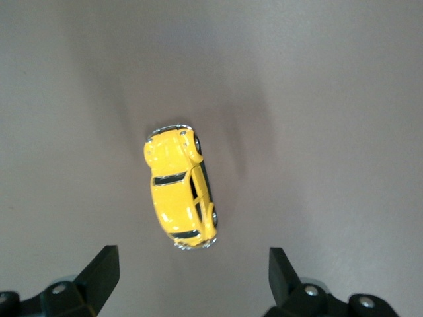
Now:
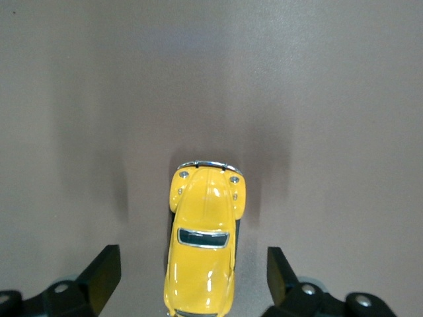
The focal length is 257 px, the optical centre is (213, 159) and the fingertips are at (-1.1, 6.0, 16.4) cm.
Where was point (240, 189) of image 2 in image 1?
[188, 138]
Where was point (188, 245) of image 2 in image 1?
[160, 185]
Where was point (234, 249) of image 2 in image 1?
[198, 182]
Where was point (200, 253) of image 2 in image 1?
[169, 188]
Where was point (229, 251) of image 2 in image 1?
[189, 182]
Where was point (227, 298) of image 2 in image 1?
[202, 217]
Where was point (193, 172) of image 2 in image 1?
[156, 136]
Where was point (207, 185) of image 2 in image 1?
[165, 142]
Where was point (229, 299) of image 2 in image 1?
[205, 219]
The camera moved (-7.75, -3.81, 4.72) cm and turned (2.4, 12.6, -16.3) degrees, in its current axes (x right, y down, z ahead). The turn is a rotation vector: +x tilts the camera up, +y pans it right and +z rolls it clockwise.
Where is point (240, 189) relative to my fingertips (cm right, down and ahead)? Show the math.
Same point in image 1: (188, 138)
Lens distortion: small
Without the rotation = (188, 138) rotated by (-2.4, -12.6, 16.3) degrees = (135, 133)
Parallax in x = 135 - 240 = -105 px
Pixels from centre = 135 - 213 = -78 px
Depth = (focal length * move right - pixels from centre * move ahead) / parallax = (257 * (-7.75) - (-78) * 4.72) / (-105) = (-1991.75 - (-368.16)) / (-105) = -1623.59 / (-105) = 15.5 cm
Right of the camera = (x - centre x) * depth / focal length = (240 - 213) * 15.5 / 257 = 1.6 cm
Down from the camera = (y - centre y) * depth / focal length = (189 - 159) * 15.5 / 257 = 1.8 cm
Offset = (right, down, depth) - fingertips = (1.6, 1.8, 15.5) - (-1.1, 6.0, 16.4) = (2.7, -4.2, -0.9) cm
If I closed now, would that point be between the fingertips? no
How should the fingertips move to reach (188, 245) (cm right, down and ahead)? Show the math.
Same point in image 1: (160, 185)
Lens distortion: small
Without the rotation = (160, 185) rotated by (-2.4, -12.6, 16.3) degrees = (90, 173)
Parallax in x = 90 - 188 = -98 px
Pixels from centre = 90 - 213 = -123 px
Depth = (focal length * move right - pixels from centre * move ahead) / parallax = (257 * (-7.75) - (-123) * 4.72) / (-98) = (-1991.75 - (-580.56)) / (-98) = -1411.19 / (-98) = 14.4 cm
Right of the camera = (x - centre x) * depth / focal length = (188 - 213) * 14.4 / 257 = -1.4 cm
Down from the camera = (y - centre y) * depth / focal length = (245 - 159) * 14.4 / 257 = 4.8 cm
Offset = (right, down, depth) - fingertips = (-1.4, 4.8, 14.4) - (-1.1, 6.0, 16.4) = (-0.3, -1.2, -2.0) cm
If I closed now, would that point be between the fingertips? maybe
